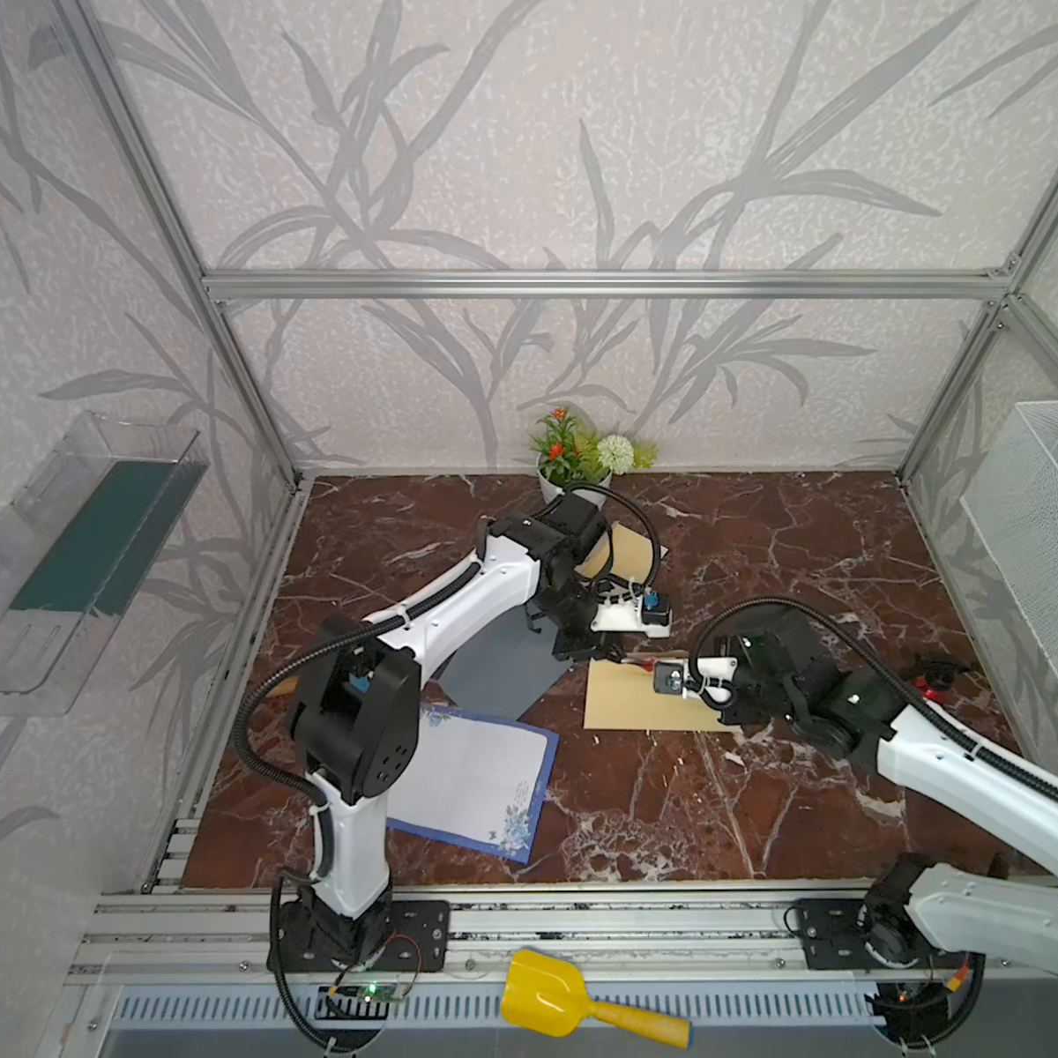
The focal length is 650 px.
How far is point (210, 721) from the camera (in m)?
0.970
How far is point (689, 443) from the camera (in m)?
1.227
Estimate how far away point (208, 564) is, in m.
1.014
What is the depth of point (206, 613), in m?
1.008
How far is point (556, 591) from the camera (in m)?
0.693
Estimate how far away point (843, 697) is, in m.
0.580
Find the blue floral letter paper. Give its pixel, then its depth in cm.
(480, 783), 85.9 cm
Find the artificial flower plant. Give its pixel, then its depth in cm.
(564, 448), 104.4 cm
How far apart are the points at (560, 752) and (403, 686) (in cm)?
45.9
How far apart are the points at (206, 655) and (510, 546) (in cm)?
65.2
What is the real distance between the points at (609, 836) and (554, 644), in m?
0.263
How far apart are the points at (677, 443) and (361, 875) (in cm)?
88.2
